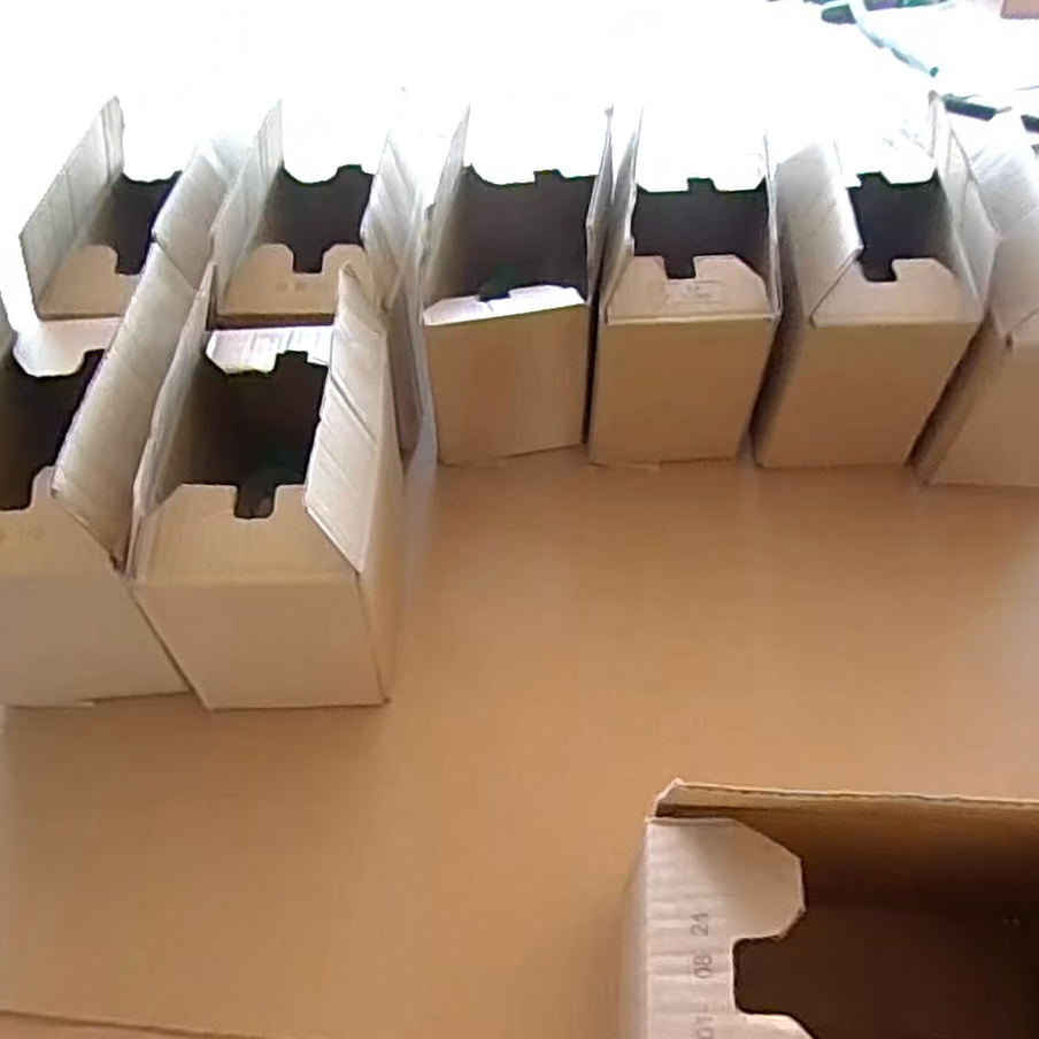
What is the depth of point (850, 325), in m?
0.60
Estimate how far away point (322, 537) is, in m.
0.49
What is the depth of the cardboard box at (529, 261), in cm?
70.7
